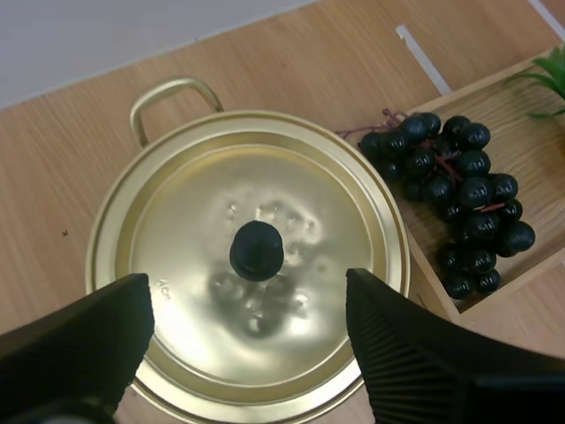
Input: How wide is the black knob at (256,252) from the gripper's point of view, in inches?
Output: 1.0 in.
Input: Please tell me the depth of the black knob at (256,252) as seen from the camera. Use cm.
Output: 15.8 cm.
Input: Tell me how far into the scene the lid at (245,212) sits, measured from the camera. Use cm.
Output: 19.1 cm.
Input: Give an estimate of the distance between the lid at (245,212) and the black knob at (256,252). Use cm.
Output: 3.9 cm.
